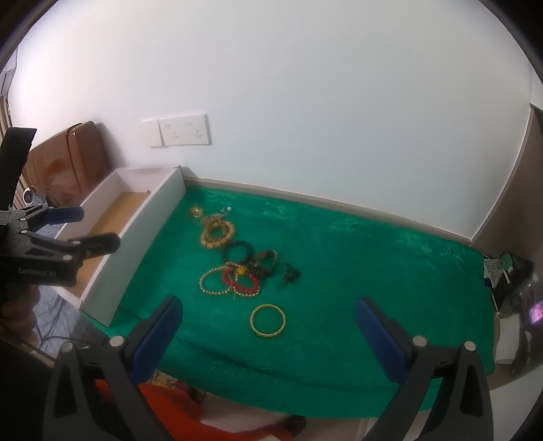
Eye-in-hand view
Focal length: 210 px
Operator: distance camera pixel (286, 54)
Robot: It's about 316 mm away.
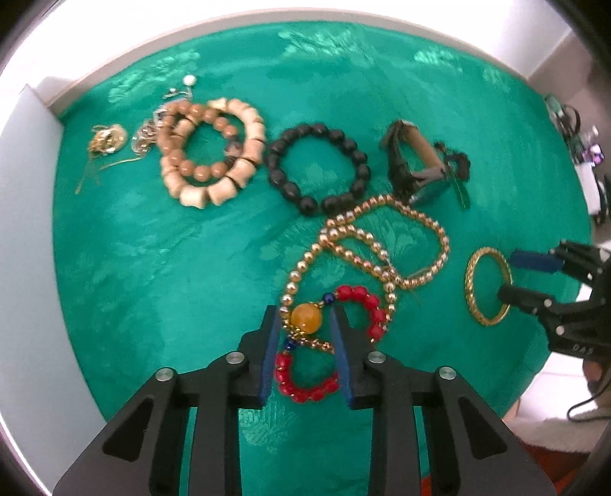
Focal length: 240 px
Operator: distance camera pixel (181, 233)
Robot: It's about 135 mm away.
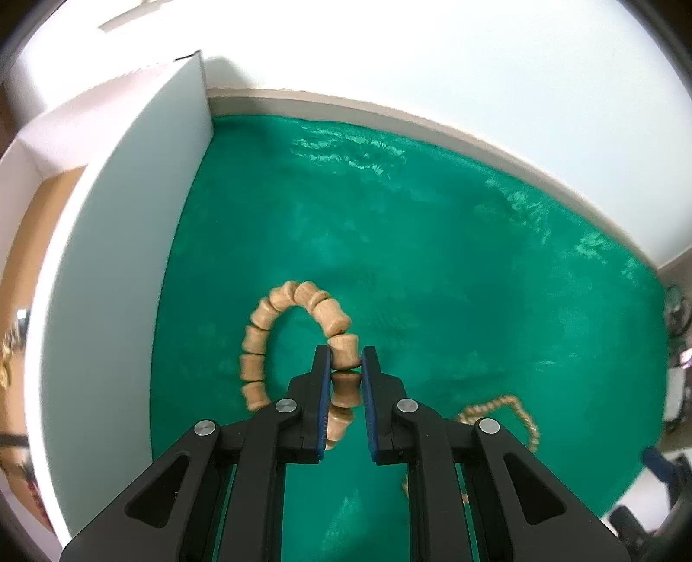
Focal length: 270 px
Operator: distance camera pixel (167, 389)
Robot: It's about 138 mm away.
